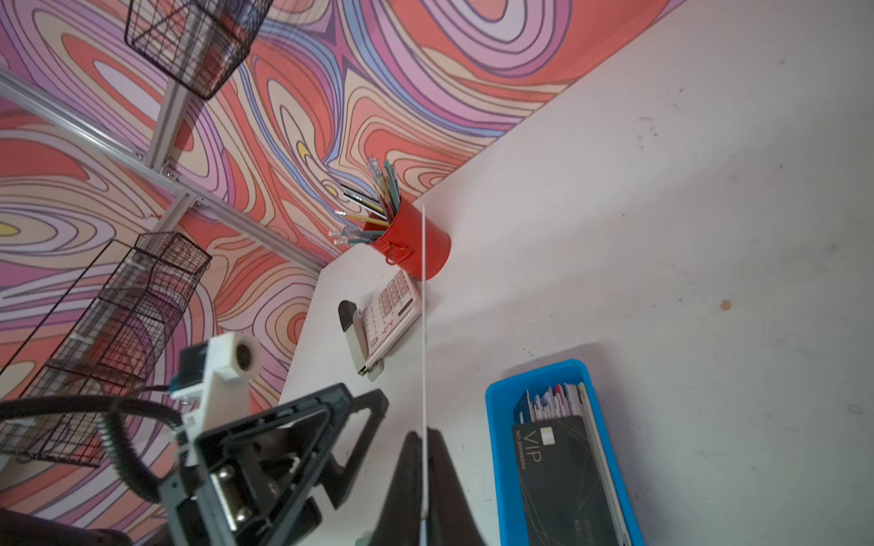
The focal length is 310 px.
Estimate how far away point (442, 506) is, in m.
0.064
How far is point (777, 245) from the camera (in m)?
0.221
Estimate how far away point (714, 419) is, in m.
0.204
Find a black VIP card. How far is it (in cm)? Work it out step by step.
Pixel: (569, 518)
Edges: (522, 492), (601, 479)
Size in the image = sqrt((601 - 522)^2 + (492 - 479)^2) = 80 px
True size: about 5.4 cm
Distance = focal length * true size / size in the image = 310 * 5.4 / 80 = 20.9 cm
